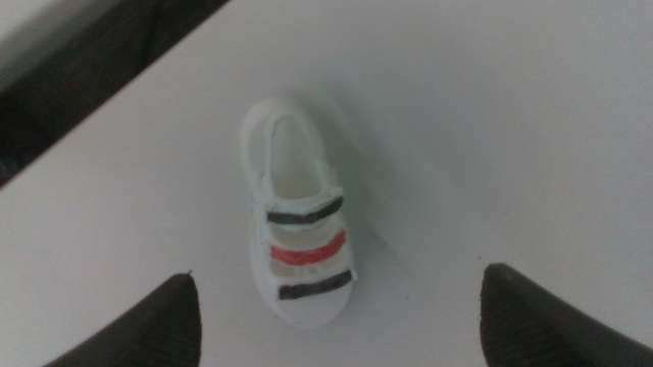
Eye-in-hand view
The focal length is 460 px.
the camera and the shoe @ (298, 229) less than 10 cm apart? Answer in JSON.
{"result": false}
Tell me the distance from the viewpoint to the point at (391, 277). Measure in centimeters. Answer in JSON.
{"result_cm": 29.2}
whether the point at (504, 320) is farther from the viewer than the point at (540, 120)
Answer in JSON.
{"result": false}
